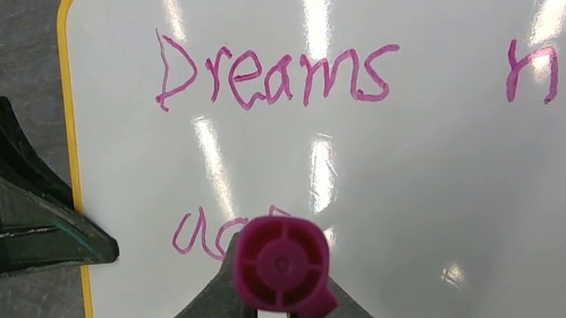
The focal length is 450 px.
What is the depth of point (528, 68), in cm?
15.7
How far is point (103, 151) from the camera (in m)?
0.25
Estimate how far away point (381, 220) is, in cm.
19.0
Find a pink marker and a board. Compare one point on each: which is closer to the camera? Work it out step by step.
Pink marker: at (281, 251), depth ≈ 6.7 cm
Board: at (431, 95), depth ≈ 17.2 cm
Compare the depths: 6.7 < 17.2
Closer to the camera: pink marker
